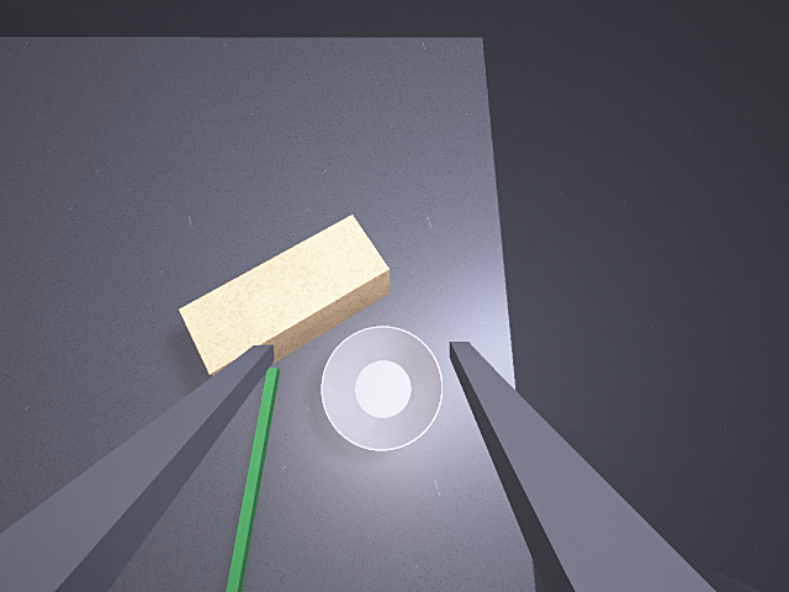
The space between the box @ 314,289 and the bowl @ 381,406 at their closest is 32 mm.
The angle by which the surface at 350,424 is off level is 51 deg.
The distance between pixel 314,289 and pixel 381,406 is 158 mm.
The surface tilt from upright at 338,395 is 39 deg.
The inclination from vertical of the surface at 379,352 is 41 deg.
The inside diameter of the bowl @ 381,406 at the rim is 130 mm.
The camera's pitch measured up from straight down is 19 deg.
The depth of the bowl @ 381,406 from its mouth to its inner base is 40 mm.
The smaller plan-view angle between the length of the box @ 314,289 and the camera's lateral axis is 32 deg.
